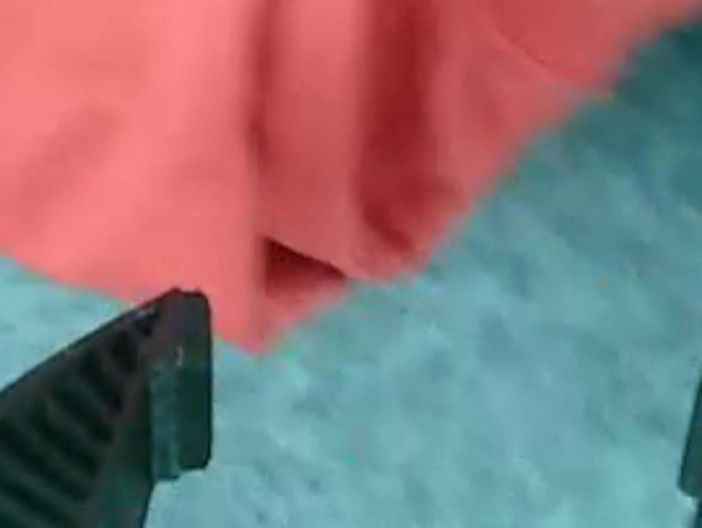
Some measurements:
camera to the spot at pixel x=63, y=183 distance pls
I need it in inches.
6.4in
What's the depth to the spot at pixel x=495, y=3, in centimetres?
15.6cm
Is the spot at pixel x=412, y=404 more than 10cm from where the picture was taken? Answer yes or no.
yes
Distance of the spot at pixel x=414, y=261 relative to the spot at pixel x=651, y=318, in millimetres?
41mm
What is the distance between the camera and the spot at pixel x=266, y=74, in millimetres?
158mm
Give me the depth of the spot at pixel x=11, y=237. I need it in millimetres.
166mm
